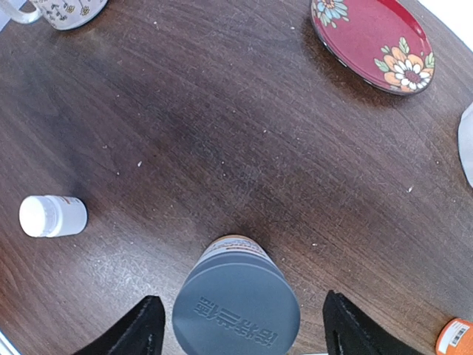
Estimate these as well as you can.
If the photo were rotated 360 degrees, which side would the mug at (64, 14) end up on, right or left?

Left.

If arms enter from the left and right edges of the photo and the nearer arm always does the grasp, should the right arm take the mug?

No.

